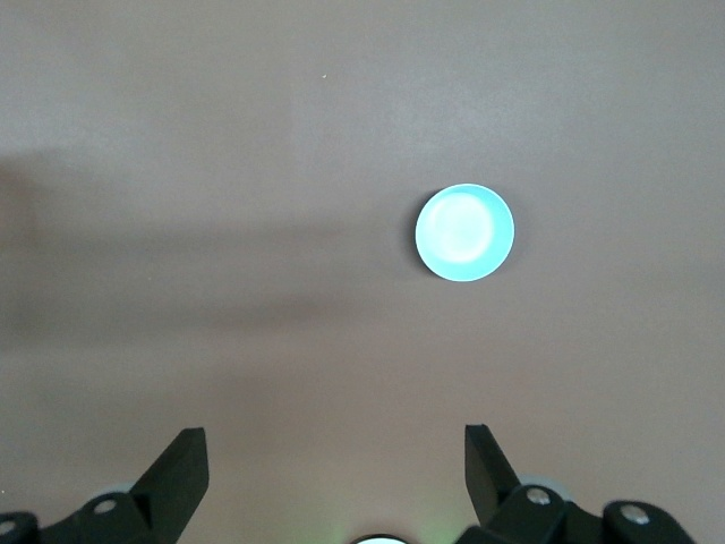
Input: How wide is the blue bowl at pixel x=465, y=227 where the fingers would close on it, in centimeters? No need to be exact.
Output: 12 centimeters.
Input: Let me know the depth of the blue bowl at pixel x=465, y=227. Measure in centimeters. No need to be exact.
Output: 58 centimeters.
